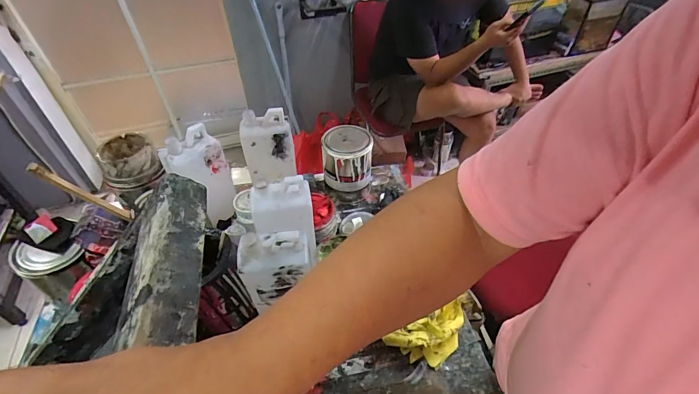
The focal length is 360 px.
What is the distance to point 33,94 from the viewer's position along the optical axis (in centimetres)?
178.8

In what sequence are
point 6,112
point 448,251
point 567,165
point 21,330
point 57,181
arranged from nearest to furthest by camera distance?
point 567,165 < point 448,251 < point 57,181 < point 21,330 < point 6,112

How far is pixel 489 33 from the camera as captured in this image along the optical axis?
4.096 feet

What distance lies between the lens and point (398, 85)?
5.296ft

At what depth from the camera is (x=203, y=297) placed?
1.735 feet

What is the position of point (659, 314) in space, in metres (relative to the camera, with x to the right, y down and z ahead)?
(0.180, 0.068, 0.209)

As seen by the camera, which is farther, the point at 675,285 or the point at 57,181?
the point at 57,181

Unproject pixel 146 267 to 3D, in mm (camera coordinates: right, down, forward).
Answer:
(-136, 47, 243)

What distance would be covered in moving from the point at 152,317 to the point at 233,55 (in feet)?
6.797

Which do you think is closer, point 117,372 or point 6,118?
point 117,372

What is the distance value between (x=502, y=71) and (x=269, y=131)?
65.99 inches

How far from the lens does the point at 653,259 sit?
8.30 inches

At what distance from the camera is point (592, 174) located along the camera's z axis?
0.237 m

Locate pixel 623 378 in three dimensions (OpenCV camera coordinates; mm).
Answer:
(173, 115, 228)

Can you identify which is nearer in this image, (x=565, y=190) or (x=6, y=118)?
(x=565, y=190)

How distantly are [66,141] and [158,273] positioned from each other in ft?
7.558

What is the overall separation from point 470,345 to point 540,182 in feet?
1.455

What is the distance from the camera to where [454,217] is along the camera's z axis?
284 millimetres

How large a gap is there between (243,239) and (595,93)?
0.397 meters

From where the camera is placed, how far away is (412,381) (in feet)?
1.875

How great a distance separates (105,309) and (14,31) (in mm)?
2111

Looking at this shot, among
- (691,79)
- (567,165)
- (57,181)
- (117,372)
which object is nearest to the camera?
(117,372)

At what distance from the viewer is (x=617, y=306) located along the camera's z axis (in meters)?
0.233
